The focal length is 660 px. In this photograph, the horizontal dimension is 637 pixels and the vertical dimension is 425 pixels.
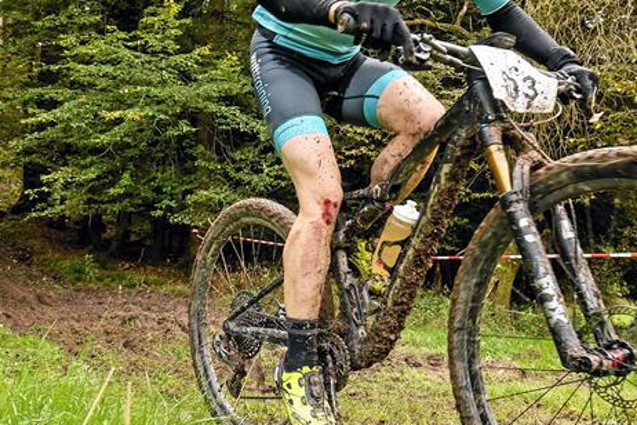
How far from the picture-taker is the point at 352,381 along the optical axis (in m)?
4.72

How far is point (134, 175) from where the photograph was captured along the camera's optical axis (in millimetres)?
12335

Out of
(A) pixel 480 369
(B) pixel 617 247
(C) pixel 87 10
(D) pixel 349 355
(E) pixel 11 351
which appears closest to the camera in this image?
(A) pixel 480 369

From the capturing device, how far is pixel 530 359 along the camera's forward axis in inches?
95.7

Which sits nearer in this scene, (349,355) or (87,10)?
(349,355)

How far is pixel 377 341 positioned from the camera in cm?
235

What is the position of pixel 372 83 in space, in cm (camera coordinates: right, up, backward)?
(24, 53, -267)

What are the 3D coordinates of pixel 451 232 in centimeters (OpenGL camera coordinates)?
(229, -33, -1088)

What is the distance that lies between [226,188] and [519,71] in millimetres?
9895

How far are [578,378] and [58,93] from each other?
11.7 meters

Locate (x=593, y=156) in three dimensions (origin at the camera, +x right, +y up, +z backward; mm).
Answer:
(794, 161, -1810)

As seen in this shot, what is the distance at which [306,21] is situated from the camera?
6.86 feet

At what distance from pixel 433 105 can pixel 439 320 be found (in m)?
6.55

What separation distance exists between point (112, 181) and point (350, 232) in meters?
10.8

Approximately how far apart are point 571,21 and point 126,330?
661 cm

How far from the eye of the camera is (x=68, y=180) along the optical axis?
40.0 ft

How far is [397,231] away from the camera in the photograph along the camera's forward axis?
2.56m

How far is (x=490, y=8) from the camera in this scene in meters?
2.69

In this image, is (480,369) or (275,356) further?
(275,356)

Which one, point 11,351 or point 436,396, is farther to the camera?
point 11,351

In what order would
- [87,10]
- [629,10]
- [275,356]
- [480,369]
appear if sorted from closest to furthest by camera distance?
[480,369]
[275,356]
[629,10]
[87,10]

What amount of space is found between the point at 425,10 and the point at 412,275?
9469mm

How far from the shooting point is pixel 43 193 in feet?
50.5
